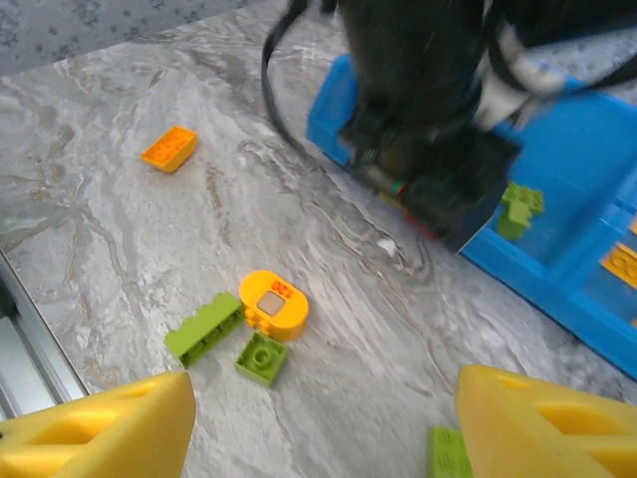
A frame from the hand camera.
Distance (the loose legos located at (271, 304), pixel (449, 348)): 16.6 cm.
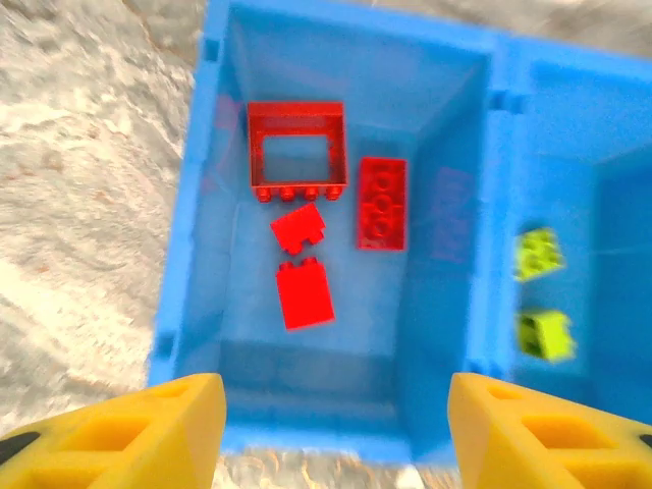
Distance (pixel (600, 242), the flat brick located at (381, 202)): 17.9 cm.
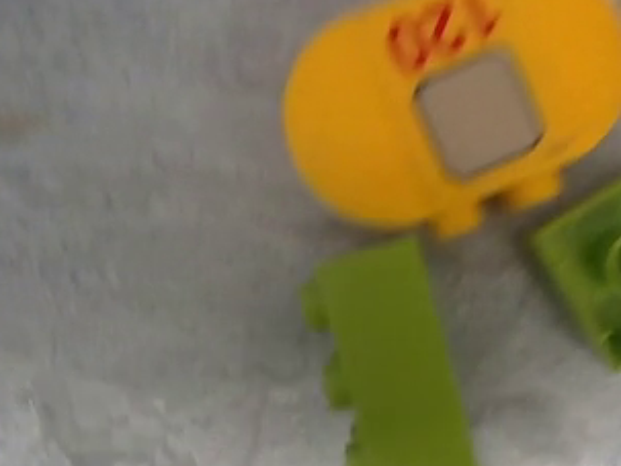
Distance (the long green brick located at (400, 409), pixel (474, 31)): 6.8 cm.
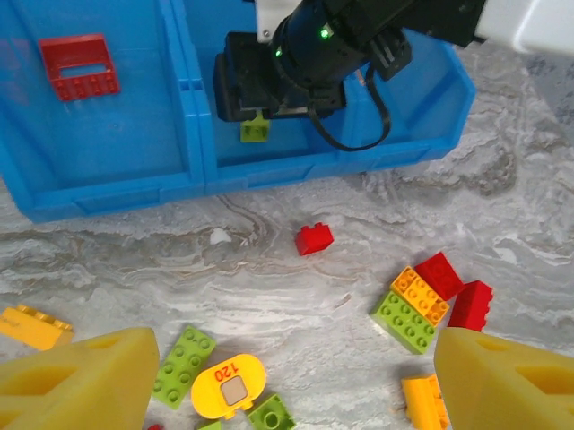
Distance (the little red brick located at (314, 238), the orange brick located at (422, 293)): 13.4 cm.
